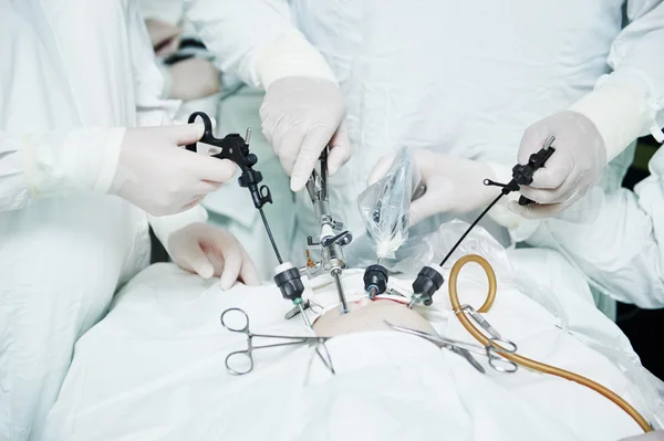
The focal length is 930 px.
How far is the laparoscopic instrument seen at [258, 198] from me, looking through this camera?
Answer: 114.0 centimetres
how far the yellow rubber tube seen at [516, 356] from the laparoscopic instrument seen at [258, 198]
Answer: 35.9 centimetres
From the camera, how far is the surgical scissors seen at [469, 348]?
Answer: 105.0 centimetres
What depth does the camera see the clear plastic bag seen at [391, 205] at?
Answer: 119.6 centimetres
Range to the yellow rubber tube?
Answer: 105.0 centimetres
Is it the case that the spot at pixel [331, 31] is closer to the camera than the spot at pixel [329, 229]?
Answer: No
